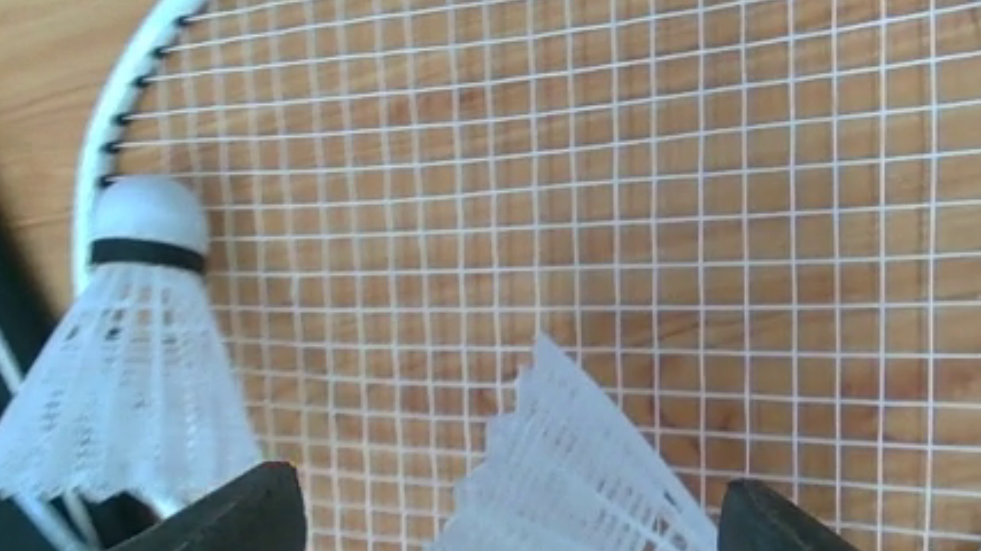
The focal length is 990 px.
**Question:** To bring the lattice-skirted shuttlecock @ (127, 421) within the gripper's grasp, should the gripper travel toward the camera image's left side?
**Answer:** yes

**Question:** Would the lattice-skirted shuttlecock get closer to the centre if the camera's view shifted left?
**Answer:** yes

